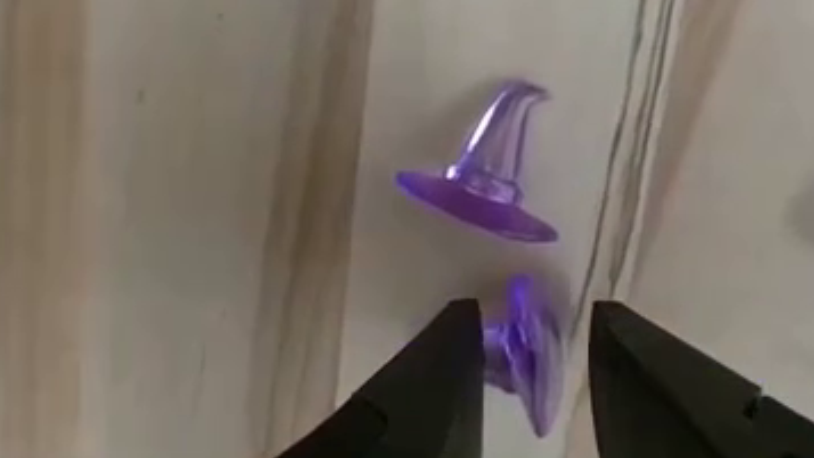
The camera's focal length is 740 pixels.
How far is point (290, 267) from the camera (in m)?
0.116
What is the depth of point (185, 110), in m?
0.112
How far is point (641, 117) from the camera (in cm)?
10.7
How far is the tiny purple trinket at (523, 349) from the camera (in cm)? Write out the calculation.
Real span ≈ 2.1 cm
Edge pixels: (523, 276), (523, 404)
Span in pixels = 404 − 276 = 128 px
Depth = focal length × real span / span in pixels = 740 × 2.1 / 128 = 12.1 cm
